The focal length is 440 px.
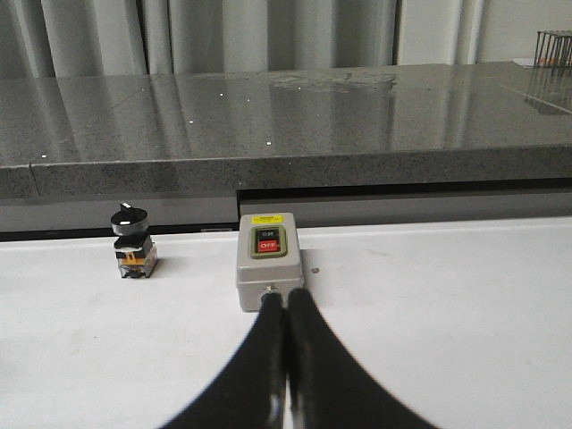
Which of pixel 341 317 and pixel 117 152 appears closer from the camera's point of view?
pixel 341 317

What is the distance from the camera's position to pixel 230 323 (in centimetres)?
38.6

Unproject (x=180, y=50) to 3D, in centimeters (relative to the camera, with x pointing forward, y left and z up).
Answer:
(103.2, 23.8, 35.8)

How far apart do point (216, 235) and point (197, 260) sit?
5.7 cm

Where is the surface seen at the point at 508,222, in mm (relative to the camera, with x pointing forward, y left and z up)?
(538, -273, -22)

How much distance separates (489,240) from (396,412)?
487 mm

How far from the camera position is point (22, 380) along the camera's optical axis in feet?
1.103

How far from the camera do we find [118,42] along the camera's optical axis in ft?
3.332

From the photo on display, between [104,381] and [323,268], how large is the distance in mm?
226

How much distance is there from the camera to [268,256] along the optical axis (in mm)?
387

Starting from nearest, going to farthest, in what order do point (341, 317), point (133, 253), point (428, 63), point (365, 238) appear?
1. point (341, 317)
2. point (133, 253)
3. point (365, 238)
4. point (428, 63)

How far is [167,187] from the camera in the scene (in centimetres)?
50.4

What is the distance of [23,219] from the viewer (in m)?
0.527

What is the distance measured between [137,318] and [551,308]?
36.8cm

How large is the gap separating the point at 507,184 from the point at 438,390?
310mm

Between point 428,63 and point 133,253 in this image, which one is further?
point 428,63

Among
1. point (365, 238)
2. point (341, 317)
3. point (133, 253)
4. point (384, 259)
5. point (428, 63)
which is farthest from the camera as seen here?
point (428, 63)

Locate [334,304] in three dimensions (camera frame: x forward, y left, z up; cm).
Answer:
(40.5, -4.7, -9.2)

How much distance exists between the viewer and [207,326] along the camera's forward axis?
38.5cm

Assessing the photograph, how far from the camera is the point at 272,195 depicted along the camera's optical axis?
21.02 inches

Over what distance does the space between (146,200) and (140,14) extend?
0.670 m

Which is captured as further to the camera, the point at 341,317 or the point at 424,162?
the point at 424,162

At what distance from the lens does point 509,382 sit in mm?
320
